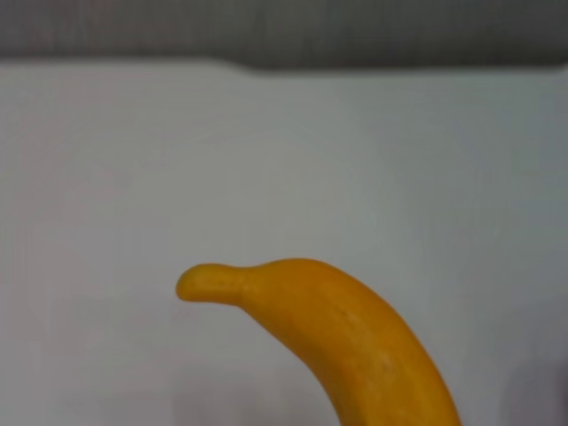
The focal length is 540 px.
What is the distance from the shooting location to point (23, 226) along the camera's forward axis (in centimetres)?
35.5

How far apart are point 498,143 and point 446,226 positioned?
0.132 meters

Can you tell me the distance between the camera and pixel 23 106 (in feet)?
1.493

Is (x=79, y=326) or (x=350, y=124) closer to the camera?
(x=79, y=326)

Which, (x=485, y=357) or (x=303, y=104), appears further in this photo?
(x=303, y=104)

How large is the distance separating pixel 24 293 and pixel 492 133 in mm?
400

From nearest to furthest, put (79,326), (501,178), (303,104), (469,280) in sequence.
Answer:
(79,326)
(469,280)
(501,178)
(303,104)

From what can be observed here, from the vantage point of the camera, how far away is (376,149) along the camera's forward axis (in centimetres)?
45.8

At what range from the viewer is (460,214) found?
15.92 inches

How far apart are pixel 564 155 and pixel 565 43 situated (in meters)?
0.195

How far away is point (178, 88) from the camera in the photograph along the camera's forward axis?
0.497 meters

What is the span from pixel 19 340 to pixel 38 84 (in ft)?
0.888

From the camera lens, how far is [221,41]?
52.5 cm

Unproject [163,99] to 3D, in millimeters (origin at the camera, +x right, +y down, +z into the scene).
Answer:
(-101, -103, 482)

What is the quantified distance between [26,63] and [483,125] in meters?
0.425

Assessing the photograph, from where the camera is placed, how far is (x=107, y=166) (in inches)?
16.12

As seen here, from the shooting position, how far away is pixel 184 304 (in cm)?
32.1

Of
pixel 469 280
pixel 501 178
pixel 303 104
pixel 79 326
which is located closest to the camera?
pixel 79 326

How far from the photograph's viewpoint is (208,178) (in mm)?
409

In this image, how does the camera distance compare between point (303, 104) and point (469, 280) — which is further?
point (303, 104)

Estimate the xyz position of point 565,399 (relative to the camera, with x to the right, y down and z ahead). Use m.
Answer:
(0.156, 0.101, 0.296)

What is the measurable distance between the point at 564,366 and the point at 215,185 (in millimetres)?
255

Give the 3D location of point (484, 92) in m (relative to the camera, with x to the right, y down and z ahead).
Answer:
(0.206, -0.123, 0.546)
